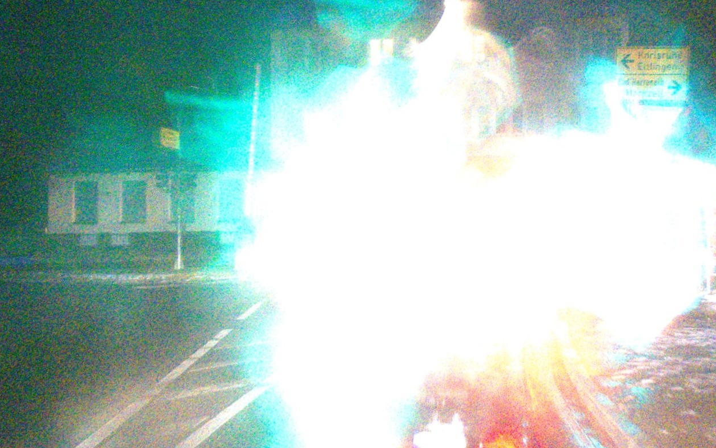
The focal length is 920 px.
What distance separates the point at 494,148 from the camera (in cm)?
4071

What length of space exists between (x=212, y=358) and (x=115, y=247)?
3260cm

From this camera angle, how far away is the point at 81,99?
60793 millimetres

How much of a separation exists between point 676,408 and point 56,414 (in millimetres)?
4853

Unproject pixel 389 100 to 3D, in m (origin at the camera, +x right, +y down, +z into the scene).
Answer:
(1.42, -5.34, 41.77)

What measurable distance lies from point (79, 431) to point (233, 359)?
11.4 feet

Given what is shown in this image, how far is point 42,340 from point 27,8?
61760 mm

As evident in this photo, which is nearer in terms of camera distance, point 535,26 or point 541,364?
point 541,364

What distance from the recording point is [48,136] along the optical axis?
59.0m

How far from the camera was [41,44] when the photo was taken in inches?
2377

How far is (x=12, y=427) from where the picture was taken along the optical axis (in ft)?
23.1

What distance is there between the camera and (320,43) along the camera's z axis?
42.5 m

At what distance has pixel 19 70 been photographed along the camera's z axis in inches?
2354

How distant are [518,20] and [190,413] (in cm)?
3584

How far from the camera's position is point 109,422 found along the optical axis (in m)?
7.06

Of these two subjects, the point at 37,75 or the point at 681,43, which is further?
the point at 37,75

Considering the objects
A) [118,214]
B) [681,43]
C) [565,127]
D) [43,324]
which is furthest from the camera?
[118,214]

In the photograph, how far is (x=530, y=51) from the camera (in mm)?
40456

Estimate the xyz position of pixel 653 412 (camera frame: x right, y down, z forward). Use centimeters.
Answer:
(216, 131, 661)

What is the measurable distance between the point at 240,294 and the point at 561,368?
27.9 ft

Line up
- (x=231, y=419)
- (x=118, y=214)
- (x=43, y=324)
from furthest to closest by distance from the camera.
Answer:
1. (x=118, y=214)
2. (x=43, y=324)
3. (x=231, y=419)

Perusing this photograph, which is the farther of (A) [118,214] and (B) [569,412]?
(A) [118,214]

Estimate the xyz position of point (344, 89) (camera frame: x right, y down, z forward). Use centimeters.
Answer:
(-63, -586, 4223)
